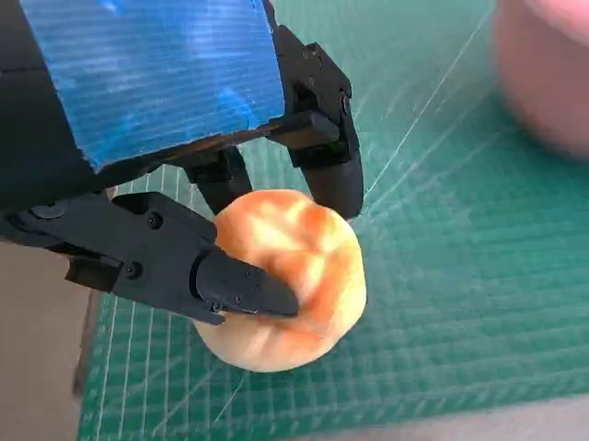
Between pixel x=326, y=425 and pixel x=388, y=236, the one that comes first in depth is pixel x=326, y=425.
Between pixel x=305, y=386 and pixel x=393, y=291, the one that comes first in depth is pixel x=305, y=386.
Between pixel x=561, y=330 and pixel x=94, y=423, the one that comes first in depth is pixel x=94, y=423.
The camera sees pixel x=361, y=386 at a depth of 0.17 meters.
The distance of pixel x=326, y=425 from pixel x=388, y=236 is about 0.11 meters.
